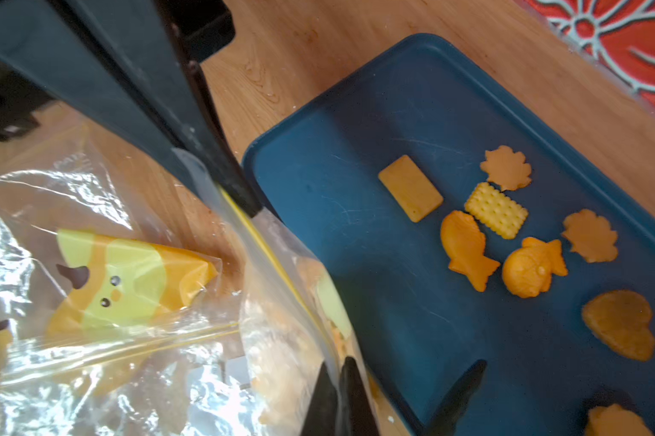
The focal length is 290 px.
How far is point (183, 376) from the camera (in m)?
0.23
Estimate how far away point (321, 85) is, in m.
0.33
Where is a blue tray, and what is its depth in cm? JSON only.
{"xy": [417, 104], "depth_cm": 30.8}
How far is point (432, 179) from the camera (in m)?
0.28
